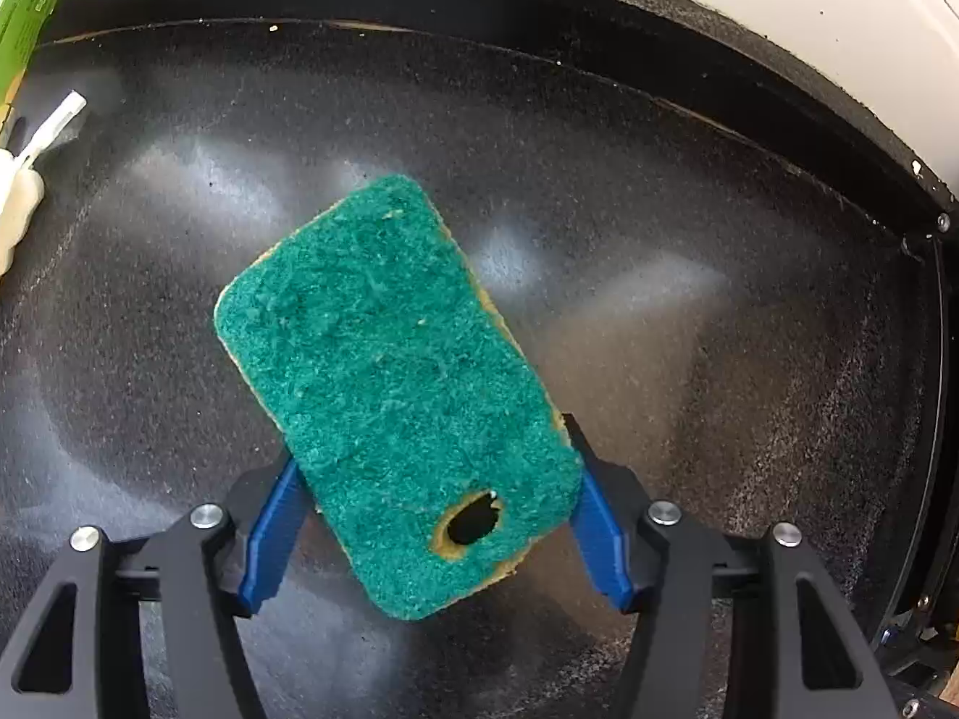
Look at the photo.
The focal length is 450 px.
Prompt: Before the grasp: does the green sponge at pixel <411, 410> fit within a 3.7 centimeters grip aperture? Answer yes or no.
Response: No

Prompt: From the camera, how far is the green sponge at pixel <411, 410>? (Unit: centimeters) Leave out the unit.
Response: 9.8

